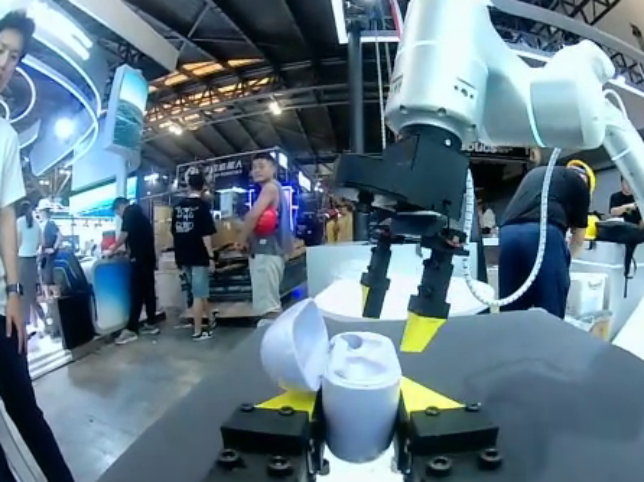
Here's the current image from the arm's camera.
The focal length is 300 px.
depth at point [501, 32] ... 2454 millimetres
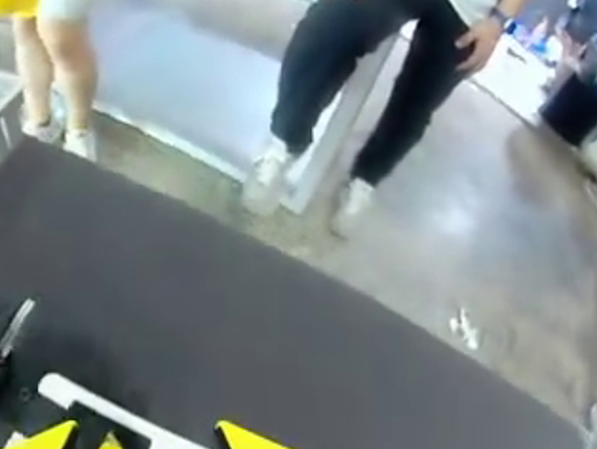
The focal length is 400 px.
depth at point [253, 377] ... 301 millimetres
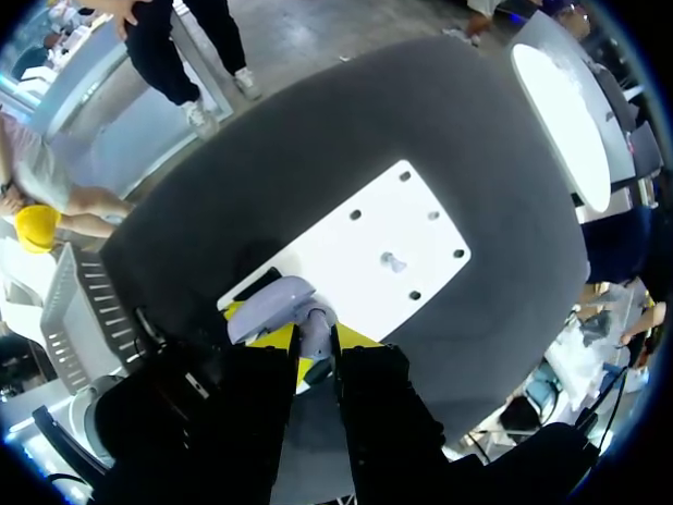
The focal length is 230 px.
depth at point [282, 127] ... 258 millimetres
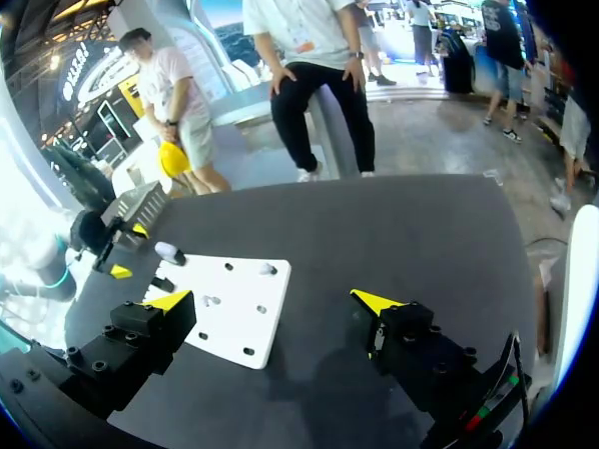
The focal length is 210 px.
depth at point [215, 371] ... 222 millimetres
